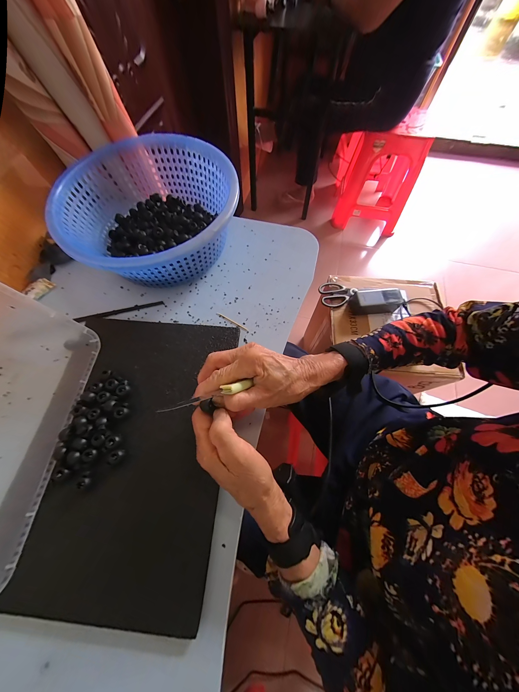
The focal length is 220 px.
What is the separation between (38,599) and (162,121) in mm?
1364

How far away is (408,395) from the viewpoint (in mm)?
438

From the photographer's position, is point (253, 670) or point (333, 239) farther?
point (333, 239)

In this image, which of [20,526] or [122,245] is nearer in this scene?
[20,526]

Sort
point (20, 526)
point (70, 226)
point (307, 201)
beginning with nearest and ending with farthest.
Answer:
point (20, 526)
point (70, 226)
point (307, 201)

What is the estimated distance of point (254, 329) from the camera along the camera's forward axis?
1.168 feet

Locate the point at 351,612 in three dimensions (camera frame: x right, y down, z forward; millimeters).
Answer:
(89, 257, 213)

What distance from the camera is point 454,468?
22.4 cm

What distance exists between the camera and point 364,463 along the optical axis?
1.055ft

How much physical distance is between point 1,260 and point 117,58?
801 millimetres

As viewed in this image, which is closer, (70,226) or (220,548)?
(220,548)

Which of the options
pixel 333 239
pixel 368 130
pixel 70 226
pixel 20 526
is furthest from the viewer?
pixel 333 239

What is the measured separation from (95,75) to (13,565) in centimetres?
62.0

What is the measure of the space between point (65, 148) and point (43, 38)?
0.115m

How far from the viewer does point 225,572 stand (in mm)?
236

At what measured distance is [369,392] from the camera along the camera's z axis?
430 millimetres

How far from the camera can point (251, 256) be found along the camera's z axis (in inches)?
16.24

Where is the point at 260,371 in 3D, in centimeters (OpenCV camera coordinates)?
(0.1, 2.7, 23.4)

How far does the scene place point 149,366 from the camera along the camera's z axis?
0.326m

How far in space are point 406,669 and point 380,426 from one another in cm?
26.5

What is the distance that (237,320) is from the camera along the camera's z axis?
36.3cm

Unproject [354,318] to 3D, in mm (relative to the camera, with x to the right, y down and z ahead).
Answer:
(277, -80, 641)

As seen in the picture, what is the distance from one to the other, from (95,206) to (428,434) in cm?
64.5
